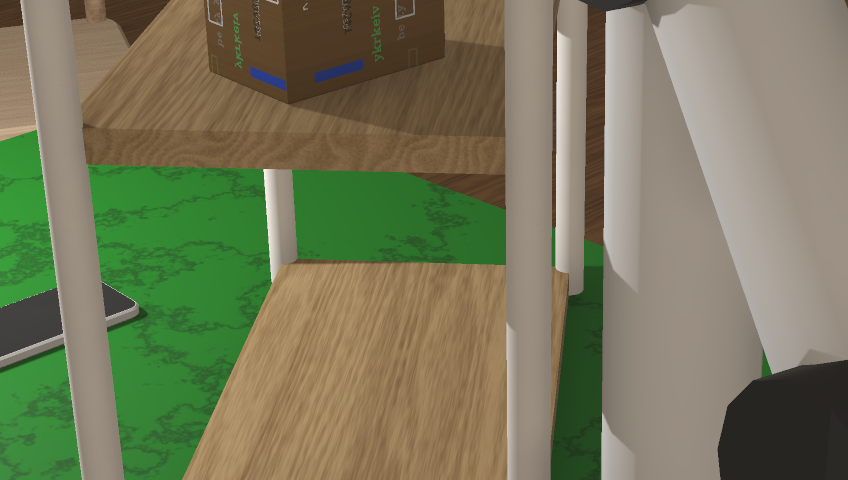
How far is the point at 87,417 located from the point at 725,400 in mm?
314

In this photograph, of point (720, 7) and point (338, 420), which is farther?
point (338, 420)

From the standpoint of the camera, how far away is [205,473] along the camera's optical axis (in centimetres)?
102.1

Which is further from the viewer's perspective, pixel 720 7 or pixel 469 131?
pixel 469 131

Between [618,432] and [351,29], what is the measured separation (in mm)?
230

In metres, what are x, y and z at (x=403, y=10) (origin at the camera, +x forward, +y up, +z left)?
(0.831, 0.111, 0.010)

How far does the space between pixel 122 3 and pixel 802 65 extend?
3.644 m

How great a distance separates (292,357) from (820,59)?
61.8 cm

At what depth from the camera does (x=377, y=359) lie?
114.3cm

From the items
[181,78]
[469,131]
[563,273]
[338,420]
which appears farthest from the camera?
[563,273]

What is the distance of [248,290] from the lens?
128.2 centimetres

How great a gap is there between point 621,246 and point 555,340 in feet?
1.532

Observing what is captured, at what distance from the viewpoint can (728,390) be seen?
71.1 centimetres

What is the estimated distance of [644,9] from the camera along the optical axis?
2.130 feet

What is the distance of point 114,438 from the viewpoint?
848 millimetres

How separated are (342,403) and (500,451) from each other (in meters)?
0.115

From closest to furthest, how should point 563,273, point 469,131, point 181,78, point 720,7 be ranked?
1. point 720,7
2. point 469,131
3. point 181,78
4. point 563,273

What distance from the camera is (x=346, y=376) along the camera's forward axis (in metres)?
1.123

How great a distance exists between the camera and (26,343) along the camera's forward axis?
1197mm

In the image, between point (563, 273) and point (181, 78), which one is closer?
point (181, 78)

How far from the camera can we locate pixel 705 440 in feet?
2.351

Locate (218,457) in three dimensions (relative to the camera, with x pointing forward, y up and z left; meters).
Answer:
(1.037, -0.131, 0.124)

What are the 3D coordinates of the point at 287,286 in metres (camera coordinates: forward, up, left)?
(1.246, -0.034, 0.099)
